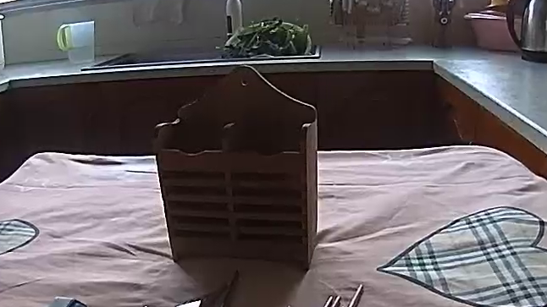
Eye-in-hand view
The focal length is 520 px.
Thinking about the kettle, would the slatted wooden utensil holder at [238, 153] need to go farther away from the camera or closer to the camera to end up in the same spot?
farther
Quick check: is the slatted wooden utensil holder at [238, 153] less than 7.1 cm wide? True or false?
False.
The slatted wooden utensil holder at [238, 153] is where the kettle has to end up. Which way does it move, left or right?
left
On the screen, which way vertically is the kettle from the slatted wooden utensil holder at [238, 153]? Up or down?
up
